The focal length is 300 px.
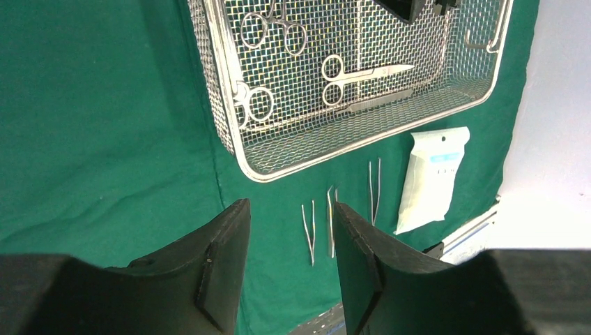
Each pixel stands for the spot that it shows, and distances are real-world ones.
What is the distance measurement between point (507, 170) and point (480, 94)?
0.367 metres

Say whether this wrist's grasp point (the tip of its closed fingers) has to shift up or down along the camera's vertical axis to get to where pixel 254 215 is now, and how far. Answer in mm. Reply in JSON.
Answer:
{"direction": "down", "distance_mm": 32}

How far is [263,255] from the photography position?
36.0 cm

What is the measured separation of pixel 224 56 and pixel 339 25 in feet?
0.521

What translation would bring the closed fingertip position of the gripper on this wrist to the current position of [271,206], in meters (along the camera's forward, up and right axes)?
(0.190, -0.024, -0.024)

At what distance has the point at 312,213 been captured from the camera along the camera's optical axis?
0.377m

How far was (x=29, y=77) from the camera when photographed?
0.195 m

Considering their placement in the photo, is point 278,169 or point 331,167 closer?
point 278,169

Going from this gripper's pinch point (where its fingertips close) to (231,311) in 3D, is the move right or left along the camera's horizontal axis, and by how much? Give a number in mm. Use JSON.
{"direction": "left", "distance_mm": 20}

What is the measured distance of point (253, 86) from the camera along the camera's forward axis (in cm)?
27.3

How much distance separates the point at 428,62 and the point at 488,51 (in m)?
0.066

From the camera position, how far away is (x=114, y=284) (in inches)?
1.69

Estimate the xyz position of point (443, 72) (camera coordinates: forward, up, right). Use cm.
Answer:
(41.2, 13.3, 20.4)

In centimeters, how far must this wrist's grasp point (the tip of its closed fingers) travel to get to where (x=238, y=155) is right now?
8.4

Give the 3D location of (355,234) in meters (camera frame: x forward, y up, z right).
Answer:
(0.097, -0.021, 0.019)

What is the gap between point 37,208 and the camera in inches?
8.73

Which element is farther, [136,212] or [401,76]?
[401,76]

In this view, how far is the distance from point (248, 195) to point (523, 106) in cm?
58.0

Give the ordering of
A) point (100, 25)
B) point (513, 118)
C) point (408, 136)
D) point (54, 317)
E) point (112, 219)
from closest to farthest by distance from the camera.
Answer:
point (54, 317), point (100, 25), point (112, 219), point (408, 136), point (513, 118)

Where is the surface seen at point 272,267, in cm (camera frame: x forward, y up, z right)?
(37.4, -12.2, -2.8)

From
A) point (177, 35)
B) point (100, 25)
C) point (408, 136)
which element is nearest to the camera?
point (100, 25)

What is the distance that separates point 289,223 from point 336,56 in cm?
19.6

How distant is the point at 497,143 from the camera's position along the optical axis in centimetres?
58.0

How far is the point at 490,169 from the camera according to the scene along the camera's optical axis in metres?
0.602

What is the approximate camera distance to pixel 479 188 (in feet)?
1.972

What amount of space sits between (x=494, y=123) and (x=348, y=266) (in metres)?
0.574

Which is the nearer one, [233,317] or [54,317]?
[54,317]
